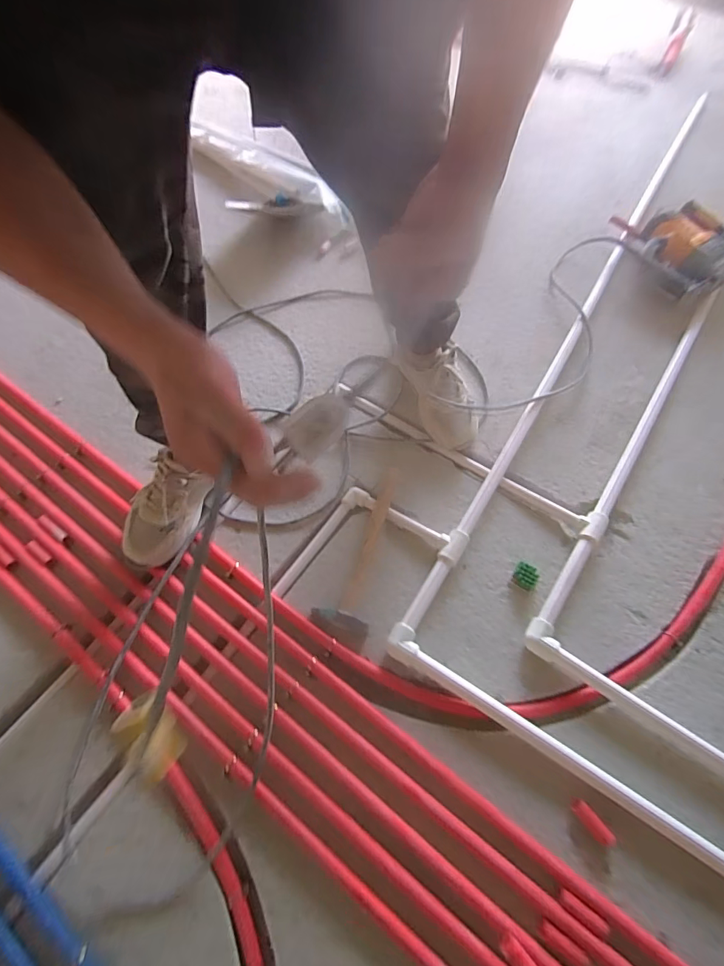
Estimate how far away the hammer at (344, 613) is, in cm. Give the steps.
Edges: (396, 472), (313, 624)
Physical size across the line of sight ~ 31.0 cm
Size in the image = sqrt((396 - 313)**2 + (624 - 472)**2) = 173 px
Focal length ~ 440 px
Depth = focal length * physical size / size in the image = 440 * 31.0 / 173 = 78.8 cm
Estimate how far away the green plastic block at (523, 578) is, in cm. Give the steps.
Edges: (513, 571), (537, 583)
Physical size across the line of sight ~ 4.7 cm
Size in the image = sqrt((537 - 513)**2 + (583 - 571)**2) = 27 px
Depth = focal length * physical size / size in the image = 440 * 4.7 / 27 = 76.6 cm
